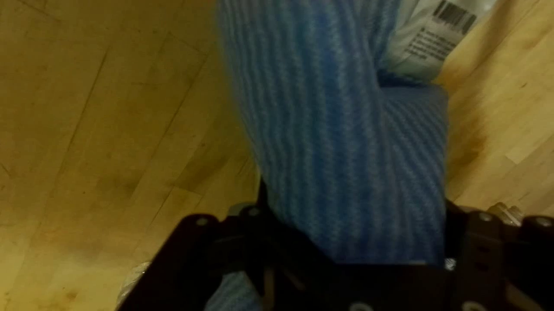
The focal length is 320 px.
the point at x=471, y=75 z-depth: 8.9 inches
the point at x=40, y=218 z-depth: 8.9 inches
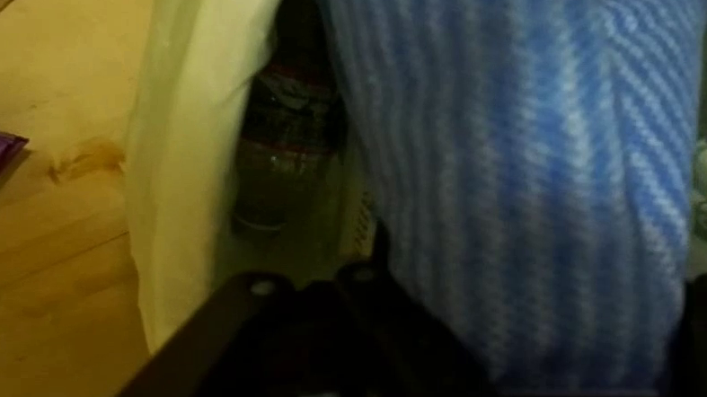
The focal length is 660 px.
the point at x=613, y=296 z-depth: 4.2 inches
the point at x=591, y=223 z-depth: 4.1 inches
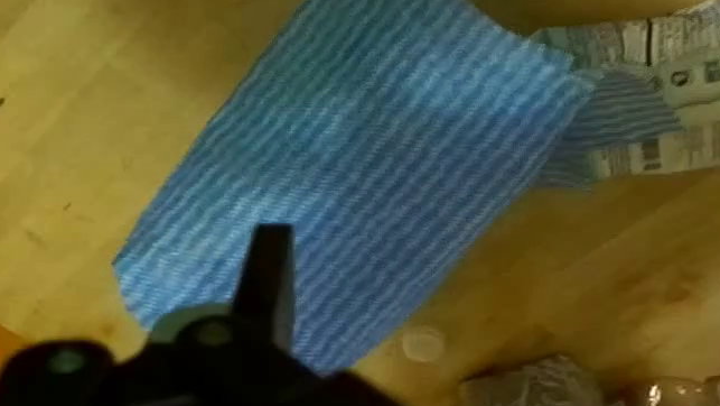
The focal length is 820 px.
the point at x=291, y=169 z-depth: 12.2 inches
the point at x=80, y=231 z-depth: 19.7 inches
